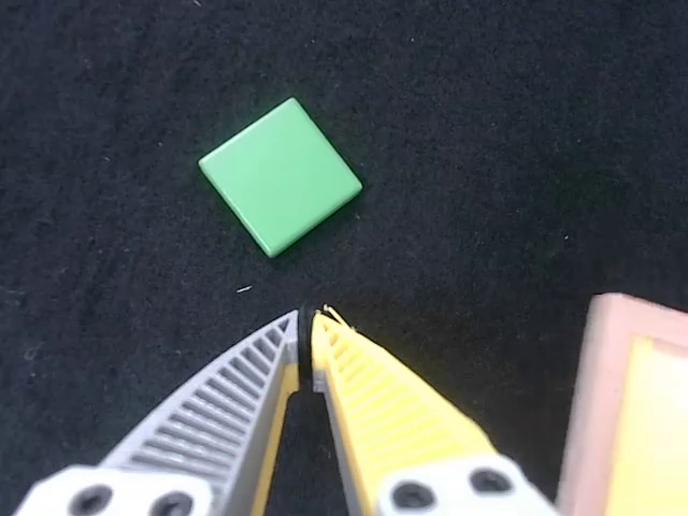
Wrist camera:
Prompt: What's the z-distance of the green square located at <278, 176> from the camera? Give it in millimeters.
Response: approximately 144 mm

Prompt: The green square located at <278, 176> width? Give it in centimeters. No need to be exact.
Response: approximately 4 cm

